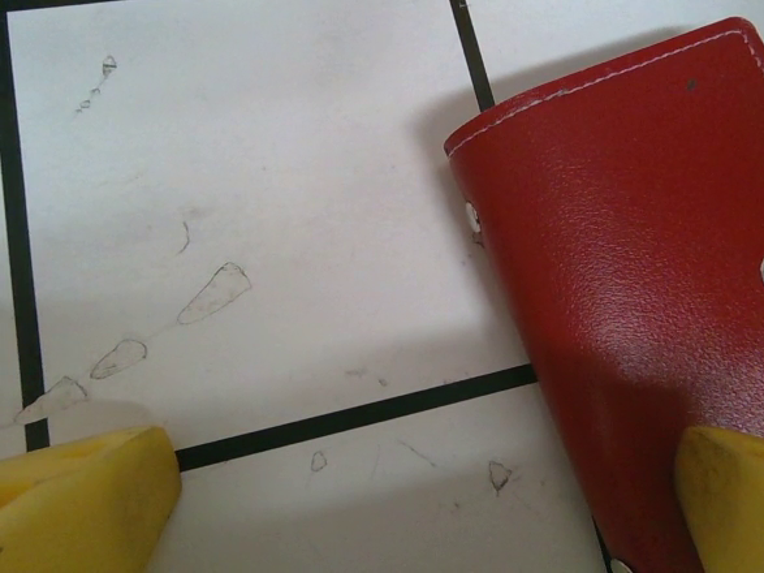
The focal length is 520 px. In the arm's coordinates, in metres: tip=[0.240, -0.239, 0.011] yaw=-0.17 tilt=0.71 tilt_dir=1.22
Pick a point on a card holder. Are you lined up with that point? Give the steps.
Card holder: pixel (652, 233)
Going straight down, the gripper lands at: (416, 447)
Error right in the picture ≈ 0.042 m
Error up in the picture ≈ 0.039 m
Picture right, in the arm's axes = (cos(yaw), sin(yaw)) = (cos(-0.17), sin(-0.17)) = (0.986, -0.169)
Picture up, in the arm's axes = (-sin(yaw), cos(yaw)) = (0.169, 0.986)
Move = error right × picture right + error up × picture up = 0.042 × (0.986, -0.169) + 0.039 × (0.169, 0.986) = (0.048, 0.031) m
Goal = tip + move = (0.240, -0.239) + (0.048, 0.031) = (0.288, -0.208) m
Distance to move = √(0.048² + 0.031²) = 0.057 m
Lined up (within 0.02 m)? 0.057 ≥ 0.02, so no
